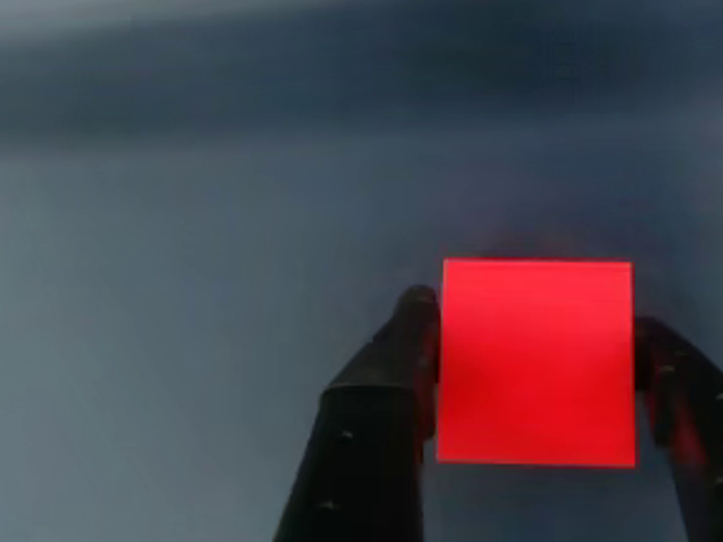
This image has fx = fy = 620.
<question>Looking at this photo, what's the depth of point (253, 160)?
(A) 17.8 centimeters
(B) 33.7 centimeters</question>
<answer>(A)</answer>
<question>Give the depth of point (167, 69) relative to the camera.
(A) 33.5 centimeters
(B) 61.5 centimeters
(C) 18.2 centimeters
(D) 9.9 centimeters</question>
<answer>(C)</answer>
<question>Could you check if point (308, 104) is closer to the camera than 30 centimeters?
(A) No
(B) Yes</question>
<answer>(B)</answer>
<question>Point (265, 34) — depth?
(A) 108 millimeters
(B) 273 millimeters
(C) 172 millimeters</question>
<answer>(C)</answer>
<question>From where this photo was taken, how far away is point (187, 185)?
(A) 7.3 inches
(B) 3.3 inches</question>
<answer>(A)</answer>
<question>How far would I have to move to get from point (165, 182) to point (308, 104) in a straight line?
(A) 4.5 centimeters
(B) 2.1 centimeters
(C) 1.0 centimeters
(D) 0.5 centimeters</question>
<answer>(A)</answer>
